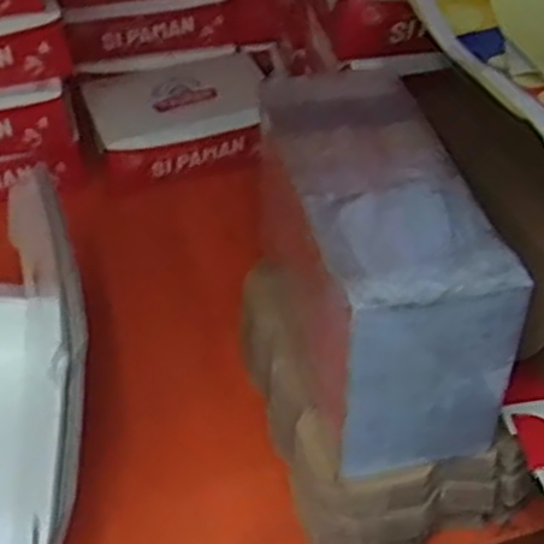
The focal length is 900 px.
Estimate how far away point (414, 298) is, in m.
0.556
